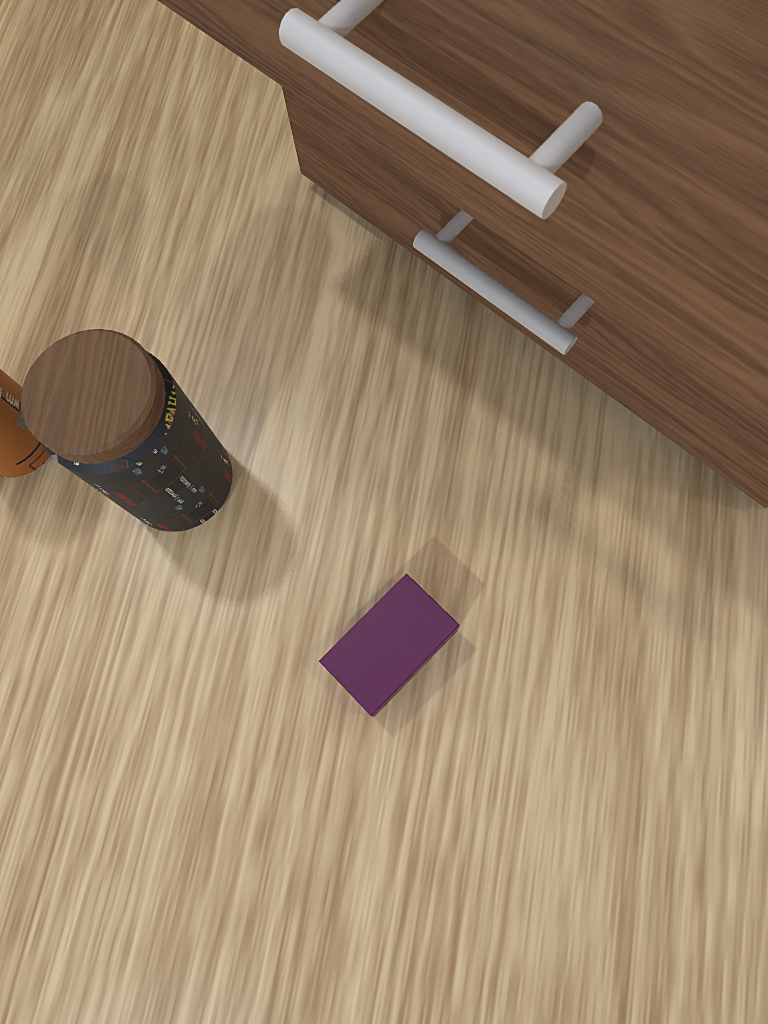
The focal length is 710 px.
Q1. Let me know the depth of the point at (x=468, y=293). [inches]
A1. The image puts the point at (x=468, y=293) at a depth of 18.0 inches.

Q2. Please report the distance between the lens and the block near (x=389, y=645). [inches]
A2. The camera's distance to the block near (x=389, y=645) comes out to 15.0 inches.

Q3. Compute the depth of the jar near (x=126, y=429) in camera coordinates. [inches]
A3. The jar near (x=126, y=429) lies at roughly 12.3 inches from the camera.

